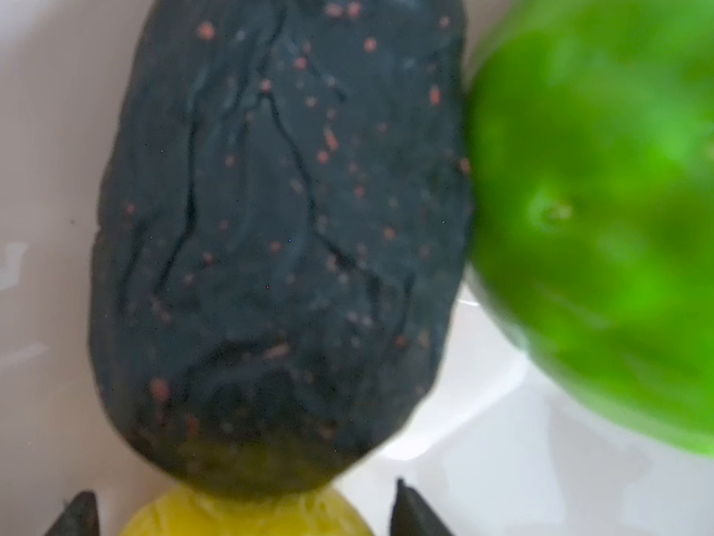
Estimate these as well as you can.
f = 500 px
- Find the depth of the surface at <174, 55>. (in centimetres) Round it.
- 6 centimetres or so.
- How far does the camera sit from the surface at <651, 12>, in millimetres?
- It's 58 millimetres away.
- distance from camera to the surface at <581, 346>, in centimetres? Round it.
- That's 7 centimetres.
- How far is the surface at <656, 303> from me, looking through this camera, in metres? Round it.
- Somewhere near 0.06 metres.
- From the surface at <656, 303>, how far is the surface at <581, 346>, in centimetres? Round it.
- Around 1 centimetre, point to point.
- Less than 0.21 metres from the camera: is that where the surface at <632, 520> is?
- yep
